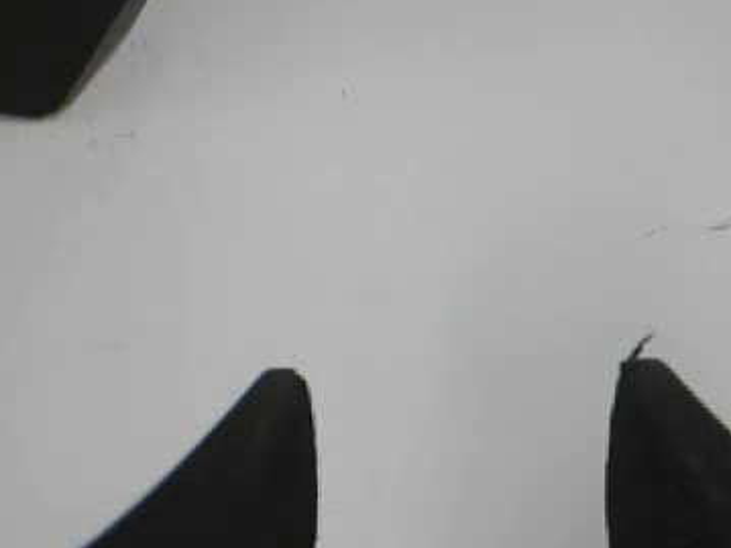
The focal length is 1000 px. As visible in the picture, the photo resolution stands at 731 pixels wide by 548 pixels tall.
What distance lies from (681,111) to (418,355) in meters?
0.158

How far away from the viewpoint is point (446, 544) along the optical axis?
332mm

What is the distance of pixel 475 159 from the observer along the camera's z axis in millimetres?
409

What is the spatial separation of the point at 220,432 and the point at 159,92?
0.360 meters

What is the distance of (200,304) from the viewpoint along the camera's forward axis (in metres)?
0.387

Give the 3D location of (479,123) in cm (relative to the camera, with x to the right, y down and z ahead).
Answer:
(4.8, -6.4, 41.9)

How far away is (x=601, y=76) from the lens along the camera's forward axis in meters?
0.426

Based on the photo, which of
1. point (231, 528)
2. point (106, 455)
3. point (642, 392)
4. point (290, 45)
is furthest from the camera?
point (290, 45)

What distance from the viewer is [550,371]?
1.176 feet

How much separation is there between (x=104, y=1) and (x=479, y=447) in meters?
0.249

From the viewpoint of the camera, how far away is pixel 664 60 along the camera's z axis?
0.427m

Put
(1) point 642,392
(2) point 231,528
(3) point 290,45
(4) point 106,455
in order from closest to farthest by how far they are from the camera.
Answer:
(2) point 231,528 < (1) point 642,392 < (4) point 106,455 < (3) point 290,45

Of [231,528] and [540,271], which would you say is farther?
[540,271]

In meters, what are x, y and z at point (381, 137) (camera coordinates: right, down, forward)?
(0.007, -0.057, 0.420)

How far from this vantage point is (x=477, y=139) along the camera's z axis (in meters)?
0.414

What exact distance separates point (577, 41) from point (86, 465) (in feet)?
0.870

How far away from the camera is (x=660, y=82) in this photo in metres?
0.422

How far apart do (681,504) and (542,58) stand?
0.367 meters

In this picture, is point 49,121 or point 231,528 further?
point 49,121

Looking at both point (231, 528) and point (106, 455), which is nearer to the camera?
point (231, 528)

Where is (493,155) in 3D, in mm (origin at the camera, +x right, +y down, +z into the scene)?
(53, -49, 409)

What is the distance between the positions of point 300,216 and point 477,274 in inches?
2.97

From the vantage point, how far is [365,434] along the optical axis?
1.161ft
